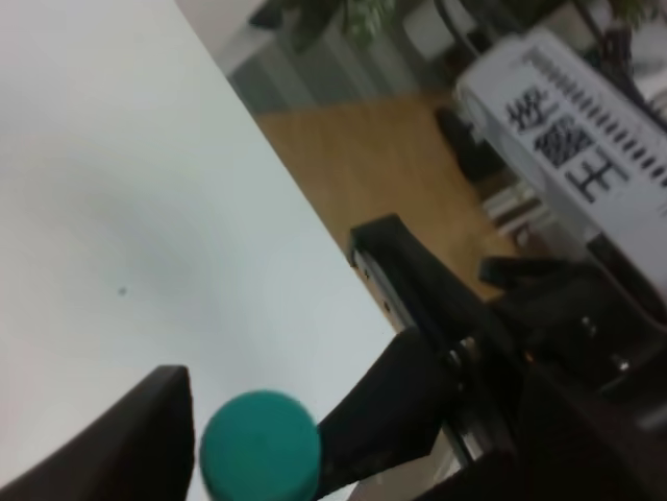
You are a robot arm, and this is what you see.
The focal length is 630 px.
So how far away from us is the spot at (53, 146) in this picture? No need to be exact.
Roughly 46 centimetres.
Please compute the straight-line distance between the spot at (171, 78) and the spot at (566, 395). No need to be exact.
Looks like 56 centimetres.
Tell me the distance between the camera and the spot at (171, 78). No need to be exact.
That's 59 centimetres.
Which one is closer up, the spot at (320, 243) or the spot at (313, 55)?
The spot at (320, 243) is nearer.
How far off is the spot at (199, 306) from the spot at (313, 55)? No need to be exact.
approx 173 centimetres
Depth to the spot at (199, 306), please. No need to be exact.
Estimated at 48 centimetres.
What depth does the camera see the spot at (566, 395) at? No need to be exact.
It's about 10 centimetres away.
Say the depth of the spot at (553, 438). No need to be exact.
Estimated at 11 centimetres.
